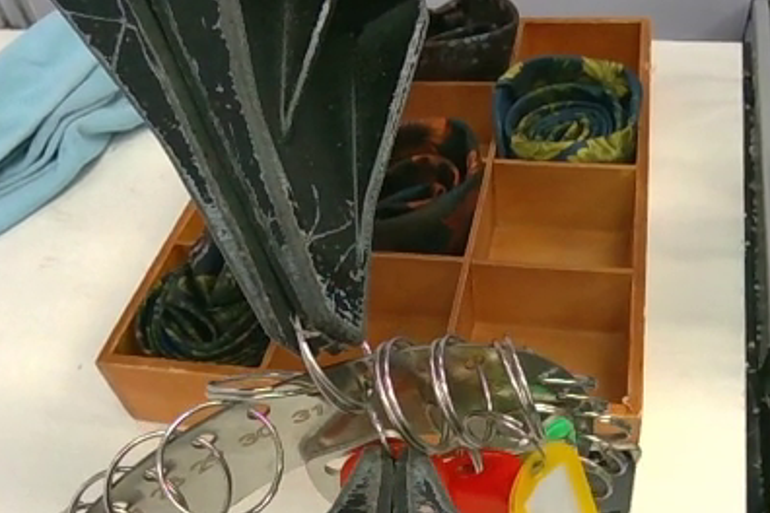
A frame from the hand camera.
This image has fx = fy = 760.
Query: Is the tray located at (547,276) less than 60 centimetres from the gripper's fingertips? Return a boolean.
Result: True
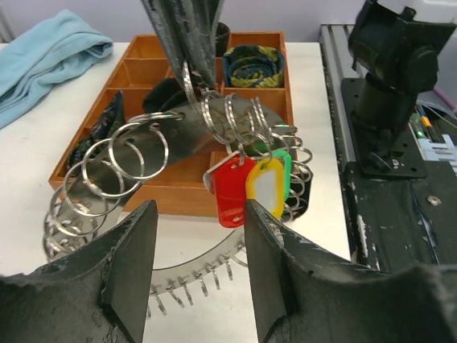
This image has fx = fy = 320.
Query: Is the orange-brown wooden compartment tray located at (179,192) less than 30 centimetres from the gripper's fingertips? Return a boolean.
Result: True
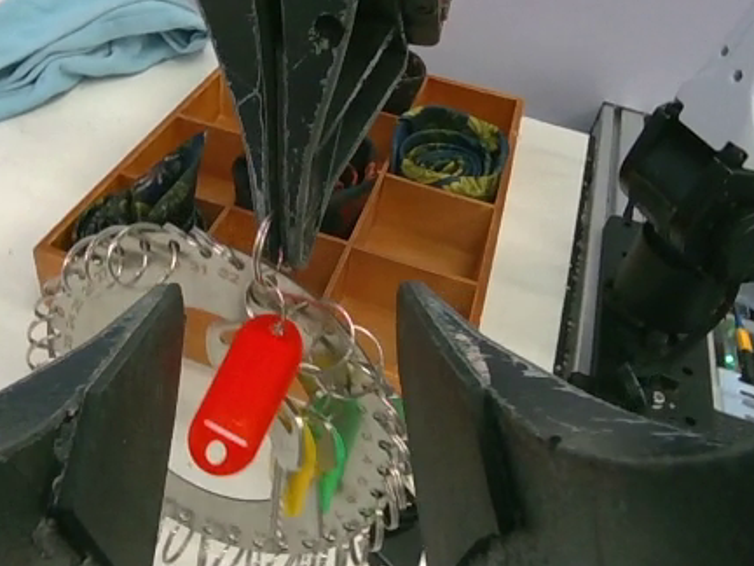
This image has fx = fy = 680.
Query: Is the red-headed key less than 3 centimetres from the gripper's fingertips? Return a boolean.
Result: False
